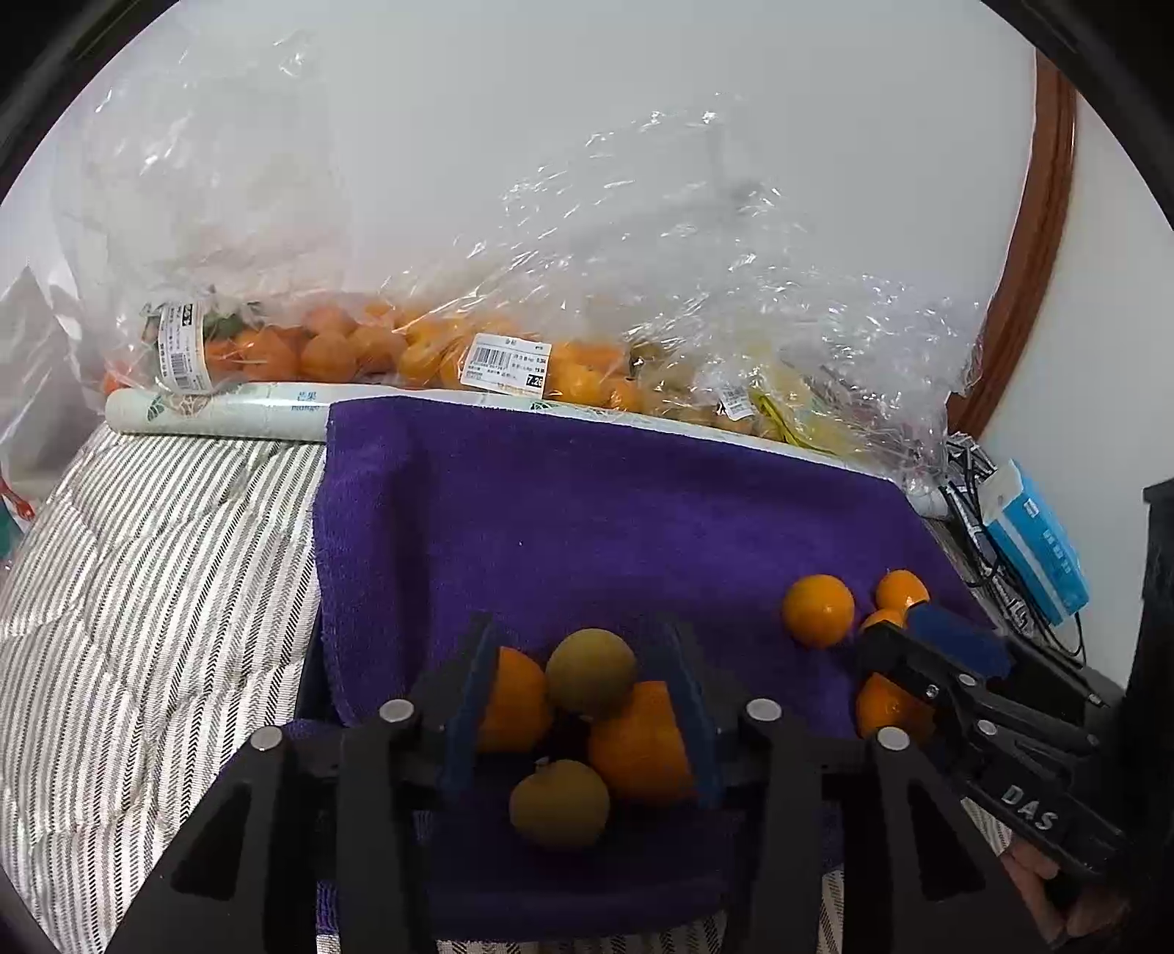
The round greenish-brown fruit has a width of 2.5 centimeters.
Of the purple terry towel and the round greenish-brown fruit, the one nearer the lens is the round greenish-brown fruit.
